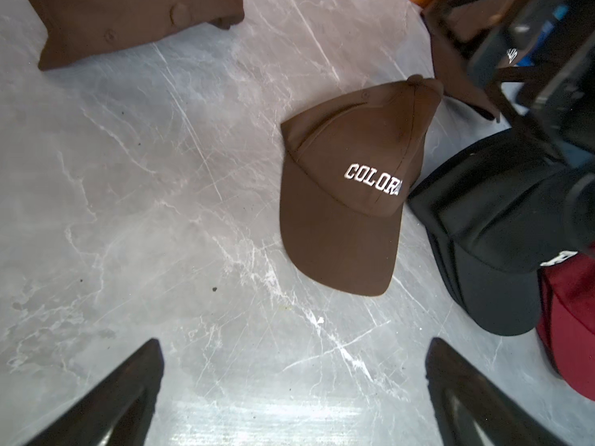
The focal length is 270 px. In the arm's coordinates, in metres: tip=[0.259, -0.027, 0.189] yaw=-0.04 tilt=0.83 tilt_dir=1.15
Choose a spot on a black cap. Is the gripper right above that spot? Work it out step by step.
Black cap: pixel (486, 205)
Where the gripper would land: (226, 310)
Error right in the picture ≈ 0.280 m
Error up in the picture ≈ 0.104 m
Picture right, in the arm's axes = (cos(yaw), sin(yaw)) = (cos(-0.04), sin(-0.04)) = (0.999, -0.040)
Picture up, in the arm's axes = (-sin(yaw), cos(yaw)) = (0.040, 0.999)
Move = error right × picture right + error up × picture up = 0.280 × (0.999, -0.040) + 0.104 × (0.040, 0.999) = (0.284, 0.093) m
Target = tip + move = (0.259, -0.027) + (0.284, 0.093) = (0.543, 0.066) m
Distance to move = √(0.284² + 0.093²) = 0.299 m
Lined up (within 0.02 m)? 0.299 ≥ 0.02, so no
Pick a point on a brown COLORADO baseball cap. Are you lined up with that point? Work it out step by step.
Brown COLORADO baseball cap: pixel (352, 141)
Where the gripper would land: (226, 310)
Error right in the picture ≈ 0.105 m
Error up in the picture ≈ 0.152 m
Picture right, in the arm's axes = (cos(yaw), sin(yaw)) = (cos(-0.04), sin(-0.04)) = (0.999, -0.040)
Picture up, in the arm's axes = (-sin(yaw), cos(yaw)) = (0.040, 0.999)
Move = error right × picture right + error up × picture up = 0.105 × (0.999, -0.040) + 0.152 × (0.040, 0.999) = (0.111, 0.148) m
Target = tip + move = (0.259, -0.027) + (0.111, 0.148) = (0.370, 0.121) m
Distance to move = √(0.111² + 0.148²) = 0.185 m
Lined up (within 0.02 m)? 0.185 ≥ 0.02, so no
